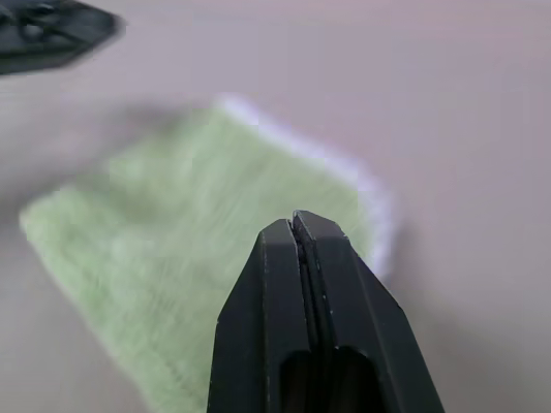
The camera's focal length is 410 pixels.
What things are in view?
A green cloth with a pale edge on a plain surface, the black gripper, and part of a dark object at the top left.
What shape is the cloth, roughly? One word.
rectangular
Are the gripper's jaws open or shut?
shut
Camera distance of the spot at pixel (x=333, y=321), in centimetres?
6.2 cm
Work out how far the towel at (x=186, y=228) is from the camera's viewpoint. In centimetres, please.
19.2 cm
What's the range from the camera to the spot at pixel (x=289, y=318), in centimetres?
6.2 cm
